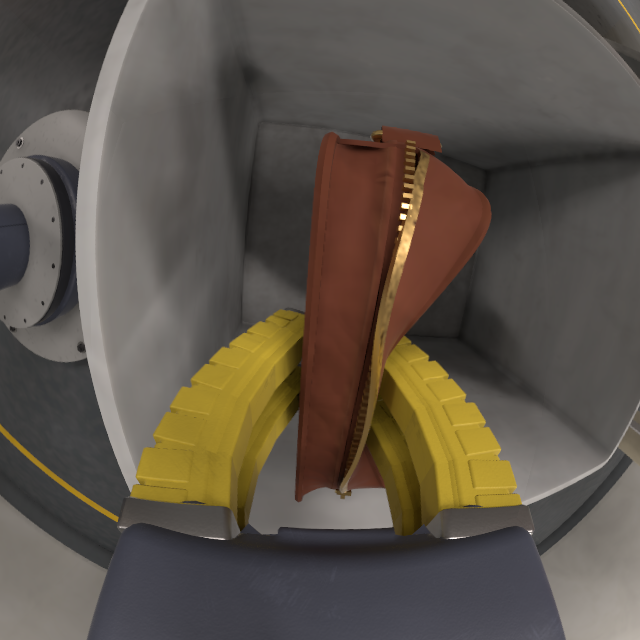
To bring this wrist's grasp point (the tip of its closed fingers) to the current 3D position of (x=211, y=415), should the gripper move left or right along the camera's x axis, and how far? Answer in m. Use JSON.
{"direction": "left", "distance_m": 0.033}

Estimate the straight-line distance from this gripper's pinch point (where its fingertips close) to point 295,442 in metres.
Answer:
0.144

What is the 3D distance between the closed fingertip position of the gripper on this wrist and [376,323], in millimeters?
63

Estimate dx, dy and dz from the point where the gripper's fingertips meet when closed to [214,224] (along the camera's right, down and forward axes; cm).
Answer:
(-10.6, -11.1, 11.6)

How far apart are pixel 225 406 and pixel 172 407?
0.016m

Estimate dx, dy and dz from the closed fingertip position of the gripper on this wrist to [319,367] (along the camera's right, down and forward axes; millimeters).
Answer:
(-3, -1, -47)

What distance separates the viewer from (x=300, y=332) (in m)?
0.121

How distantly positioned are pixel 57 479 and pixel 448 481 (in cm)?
123.9

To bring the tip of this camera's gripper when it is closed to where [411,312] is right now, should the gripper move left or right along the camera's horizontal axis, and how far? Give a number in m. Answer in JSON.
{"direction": "right", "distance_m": 0.026}

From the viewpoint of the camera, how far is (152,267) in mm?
138

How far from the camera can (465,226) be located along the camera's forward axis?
76 millimetres

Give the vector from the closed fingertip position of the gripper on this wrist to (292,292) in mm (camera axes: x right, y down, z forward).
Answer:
(-52, -67, 376)

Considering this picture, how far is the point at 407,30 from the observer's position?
0.484ft

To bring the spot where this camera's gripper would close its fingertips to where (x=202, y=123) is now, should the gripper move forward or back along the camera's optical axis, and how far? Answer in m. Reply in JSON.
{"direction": "forward", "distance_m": 0.023}

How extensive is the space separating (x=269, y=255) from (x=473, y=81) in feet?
1.339

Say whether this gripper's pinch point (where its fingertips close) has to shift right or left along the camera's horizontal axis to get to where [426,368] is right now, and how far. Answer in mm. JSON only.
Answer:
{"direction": "right", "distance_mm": 36}

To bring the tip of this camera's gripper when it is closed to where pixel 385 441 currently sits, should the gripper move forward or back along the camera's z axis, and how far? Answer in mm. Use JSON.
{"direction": "back", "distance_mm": 38}

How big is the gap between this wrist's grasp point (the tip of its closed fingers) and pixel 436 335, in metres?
0.502

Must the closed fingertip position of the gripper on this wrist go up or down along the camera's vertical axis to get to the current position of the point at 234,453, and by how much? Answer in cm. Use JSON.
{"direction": "down", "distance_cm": 1.7}

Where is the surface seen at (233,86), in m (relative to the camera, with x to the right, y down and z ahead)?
(-0.087, -0.234, 0.217)
